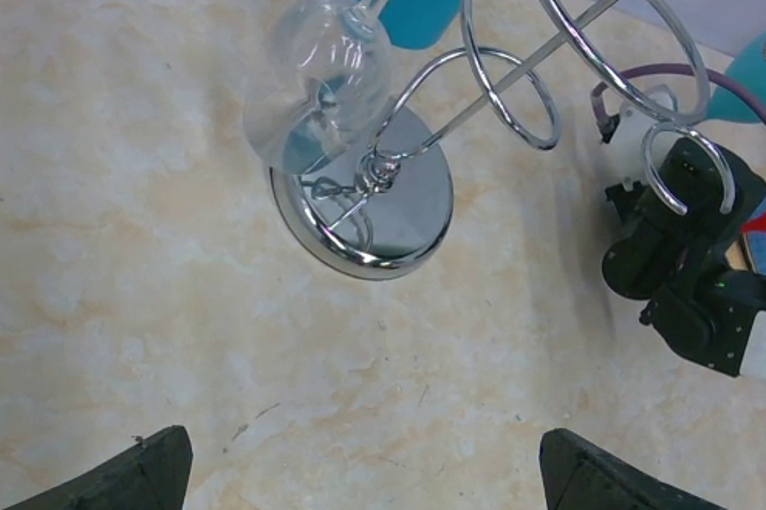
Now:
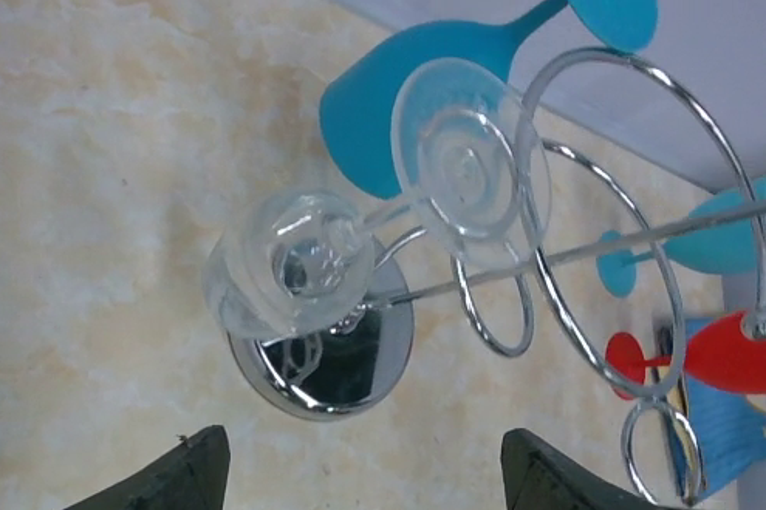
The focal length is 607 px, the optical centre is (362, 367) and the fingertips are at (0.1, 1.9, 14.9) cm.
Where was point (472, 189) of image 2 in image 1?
out of view
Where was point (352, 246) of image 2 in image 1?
[366, 27]
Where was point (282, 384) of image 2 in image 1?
[330, 237]
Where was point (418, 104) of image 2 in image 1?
out of view
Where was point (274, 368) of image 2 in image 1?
[322, 223]
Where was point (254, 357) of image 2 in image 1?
[301, 214]
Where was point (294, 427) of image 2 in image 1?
[347, 284]
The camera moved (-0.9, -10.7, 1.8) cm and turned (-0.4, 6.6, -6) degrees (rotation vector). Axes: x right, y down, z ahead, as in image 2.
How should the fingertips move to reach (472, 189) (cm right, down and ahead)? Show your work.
Same point in image 1: out of view, so can't triangulate
Depth by eye ~ 19.7 cm
Right of the camera = (x - centre x) * depth / focal length = (472 - 362) * 19.7 / 607 = 3.6 cm
Down from the camera = (y - centre y) * depth / focal length = (189 - 367) * 19.7 / 607 = -5.8 cm
Offset = (right, down, depth) - fingertips = (3.6, -5.8, 19.7) - (0.1, 1.9, 14.9) = (3.5, -7.7, 4.8) cm
Between the fingers? no
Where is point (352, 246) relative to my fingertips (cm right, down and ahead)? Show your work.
Same point in image 1: (366, 27)
Lens distortion: small
Without the rotation = (366, 27) rotated by (0.4, -6.6, 6) degrees = (332, 19)
Parallax in y = 19 - 246 = -227 px
Pixels from centre = 19 - 367 = -348 px
Depth = (focal length * move down - pixels from centre * move ahead) / parallax = (607 * (-10.7) - (-348) * 1.8) / (-227) = (-6494.9 - (-626.4)) / (-227) = -5868.5 / (-227) = 25.9 cm
Right of the camera = (x - centre x) * depth / focal length = (352 - 362) * 25.9 / 607 = -0.4 cm
Down from the camera = (y - centre y) * depth / focal length = (246 - 367) * 25.9 / 607 = -5.2 cm
Offset = (right, down, depth) - fingertips = (-0.4, -5.2, 25.9) - (0.1, 1.9, 14.9) = (-0.5, -7.1, 11.0) cm
Between the fingers? no
